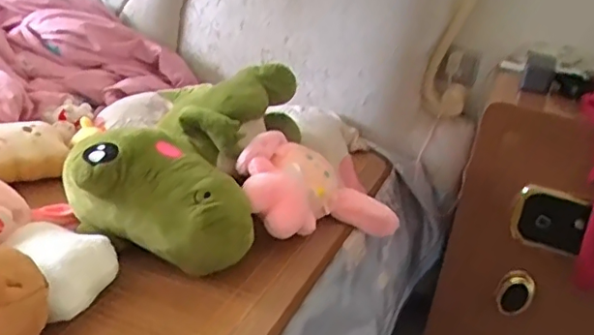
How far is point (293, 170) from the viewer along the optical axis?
35.60 inches

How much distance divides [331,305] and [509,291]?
1.553 ft

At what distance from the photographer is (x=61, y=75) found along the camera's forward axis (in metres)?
1.326

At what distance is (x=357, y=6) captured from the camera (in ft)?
3.881

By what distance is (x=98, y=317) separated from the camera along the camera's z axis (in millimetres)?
717

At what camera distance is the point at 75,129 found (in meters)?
1.133

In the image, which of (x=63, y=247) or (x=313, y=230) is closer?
(x=63, y=247)

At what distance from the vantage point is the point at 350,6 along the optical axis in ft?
3.902

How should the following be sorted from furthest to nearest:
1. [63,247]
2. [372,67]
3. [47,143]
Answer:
1. [372,67]
2. [47,143]
3. [63,247]

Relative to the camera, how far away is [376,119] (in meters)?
1.347

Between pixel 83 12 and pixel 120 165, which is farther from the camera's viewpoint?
pixel 83 12

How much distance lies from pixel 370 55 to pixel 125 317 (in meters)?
0.707

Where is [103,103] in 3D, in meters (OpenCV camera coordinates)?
(-0.450, -0.149, 1.328)

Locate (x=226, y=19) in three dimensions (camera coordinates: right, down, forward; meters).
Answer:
(-0.161, -0.339, 1.317)

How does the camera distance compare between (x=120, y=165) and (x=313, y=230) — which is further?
(x=313, y=230)

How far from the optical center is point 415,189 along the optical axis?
4.113ft

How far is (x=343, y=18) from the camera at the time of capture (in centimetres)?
115.5

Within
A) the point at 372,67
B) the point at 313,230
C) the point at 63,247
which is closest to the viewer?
the point at 63,247

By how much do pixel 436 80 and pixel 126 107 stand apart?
0.660 m

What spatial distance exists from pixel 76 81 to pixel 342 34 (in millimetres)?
625

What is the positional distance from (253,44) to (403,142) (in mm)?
435

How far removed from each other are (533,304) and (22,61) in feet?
4.145

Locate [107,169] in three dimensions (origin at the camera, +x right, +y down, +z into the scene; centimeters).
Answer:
(-25.3, 0.3, 76.5)
